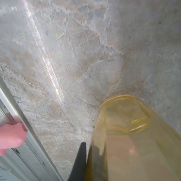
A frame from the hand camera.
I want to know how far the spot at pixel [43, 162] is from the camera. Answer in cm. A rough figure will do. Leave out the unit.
20
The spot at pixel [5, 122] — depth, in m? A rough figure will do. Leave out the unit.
0.15
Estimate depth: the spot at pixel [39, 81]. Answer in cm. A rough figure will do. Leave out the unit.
12
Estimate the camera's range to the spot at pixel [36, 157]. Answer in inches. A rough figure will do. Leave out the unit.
8
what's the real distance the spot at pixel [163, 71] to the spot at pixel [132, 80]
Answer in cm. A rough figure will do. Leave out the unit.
4
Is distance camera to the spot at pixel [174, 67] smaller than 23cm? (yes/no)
Yes
